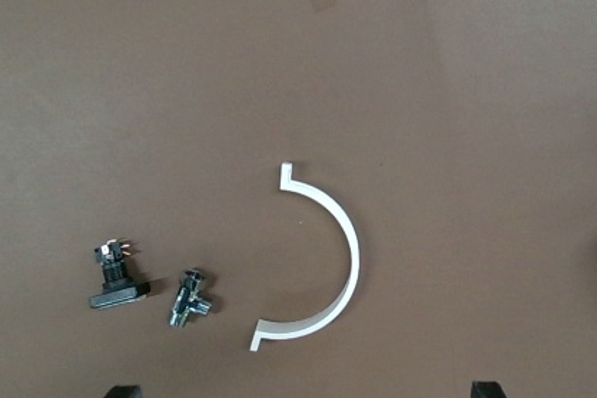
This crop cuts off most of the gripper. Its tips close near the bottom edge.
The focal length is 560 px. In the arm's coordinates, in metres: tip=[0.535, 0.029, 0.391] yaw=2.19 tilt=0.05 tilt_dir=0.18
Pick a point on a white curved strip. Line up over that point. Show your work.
White curved strip: at (354, 256)
Where the gripper would land: (344, 193)
Gap right in the image ≈ 0.009 m
Gap up in the image ≈ -0.063 m
Image right, in the arm's axes = (cos(yaw), sin(yaw)) = (cos(2.19), sin(2.19)) = (-0.580, 0.814)
Image up, in the arm's axes = (-sin(yaw), cos(yaw)) = (-0.814, -0.580)
Move = gap right × image right + gap up × image up = 0.009 × (-0.580, 0.814) + (-0.063) × (-0.814, -0.580) = (0.046, 0.044) m
Goal = tip + move = (0.535, 0.029) + (0.046, 0.044) = (0.581, 0.073) m
Distance to move = √(0.046² + 0.044²) = 0.064 m
Lined up to begin with (within 0.02 m)? 0.064 ≥ 0.02, so no
